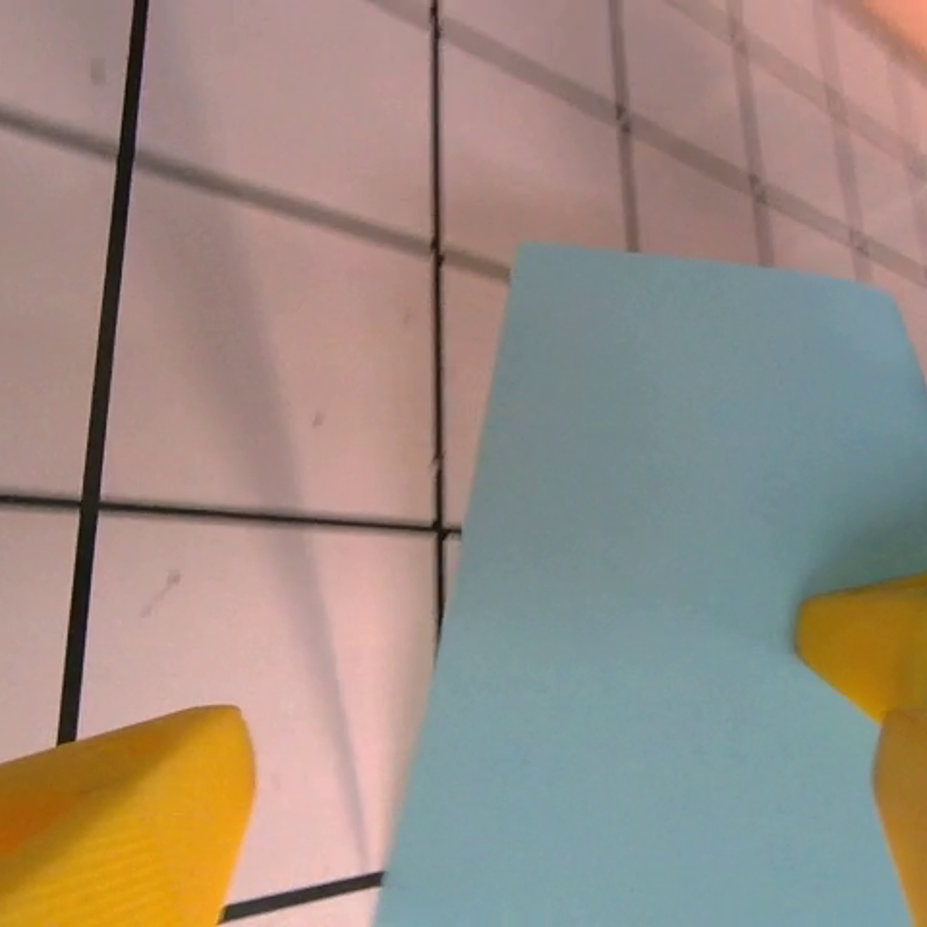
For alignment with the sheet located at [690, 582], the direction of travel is right.
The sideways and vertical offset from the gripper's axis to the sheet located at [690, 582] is 3.3 cm right and 3.8 cm down.
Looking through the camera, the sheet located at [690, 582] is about 19.1 cm away.
